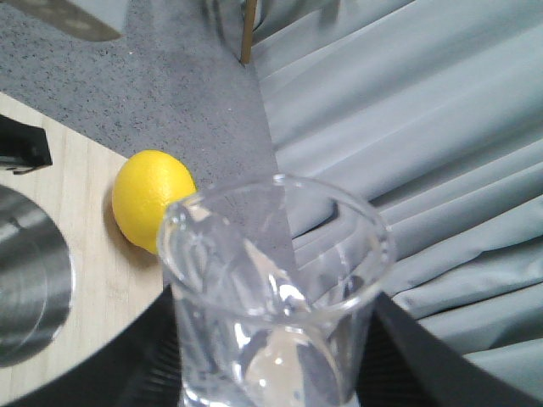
<question>please estimate depth for the point at (262, 338)
[A] 128 mm [B] 37 mm [C] 69 mm [D] 20 mm</question>
<answer>[C]</answer>
<question>Say the depth of the yellow lemon near (153, 199).
[A] 307 mm [B] 144 mm</question>
<answer>[A]</answer>
<question>Which is farther from the spot the photo was taken from, the point at (14, 305) or the point at (269, 362)?
[A] the point at (269, 362) [B] the point at (14, 305)</question>
<answer>[B]</answer>
<question>If I'm looking through this camera, how far away is the point at (511, 381)?
[A] 220 mm [B] 467 mm</question>
<answer>[B]</answer>
<question>Camera distance of the point at (343, 180)?
[A] 686 mm [B] 319 mm [C] 148 mm [D] 1477 mm</question>
<answer>[A]</answer>
